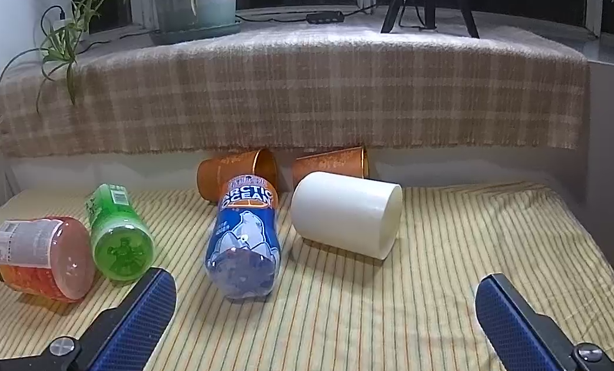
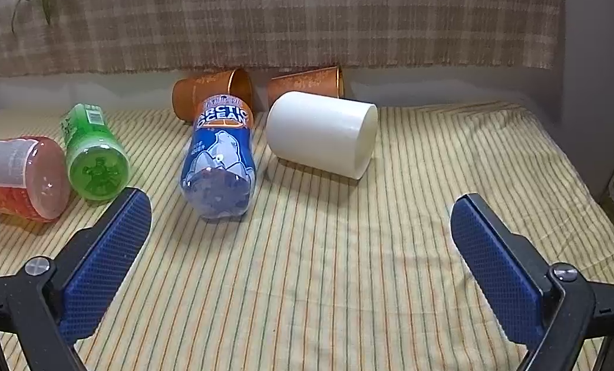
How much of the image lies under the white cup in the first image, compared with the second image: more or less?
less
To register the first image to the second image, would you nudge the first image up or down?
up
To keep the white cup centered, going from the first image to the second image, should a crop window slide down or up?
up
